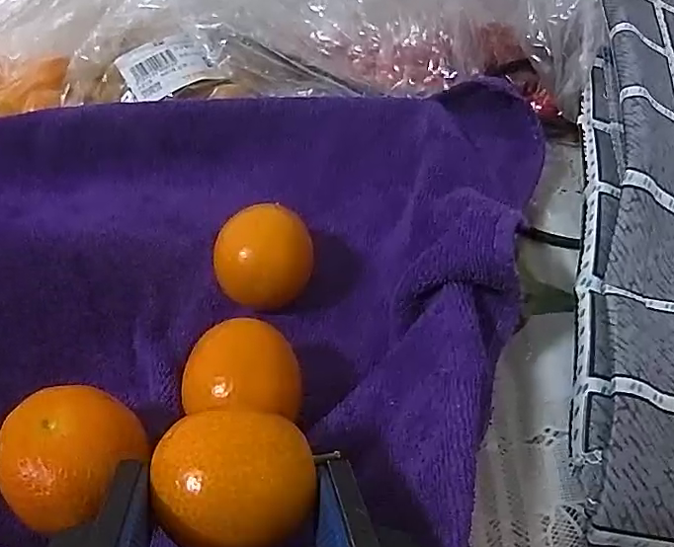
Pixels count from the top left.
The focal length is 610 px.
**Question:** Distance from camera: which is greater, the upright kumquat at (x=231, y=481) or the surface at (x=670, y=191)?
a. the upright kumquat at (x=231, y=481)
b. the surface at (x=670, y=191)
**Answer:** b

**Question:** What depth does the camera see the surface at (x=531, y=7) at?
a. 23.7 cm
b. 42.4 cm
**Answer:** a

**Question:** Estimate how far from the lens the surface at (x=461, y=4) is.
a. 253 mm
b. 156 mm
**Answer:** a

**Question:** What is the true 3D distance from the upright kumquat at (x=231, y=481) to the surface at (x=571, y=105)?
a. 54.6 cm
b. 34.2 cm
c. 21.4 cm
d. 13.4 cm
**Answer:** c

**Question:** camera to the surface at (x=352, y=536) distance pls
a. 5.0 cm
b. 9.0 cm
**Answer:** b

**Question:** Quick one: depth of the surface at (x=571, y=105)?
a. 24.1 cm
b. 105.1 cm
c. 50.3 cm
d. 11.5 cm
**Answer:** a

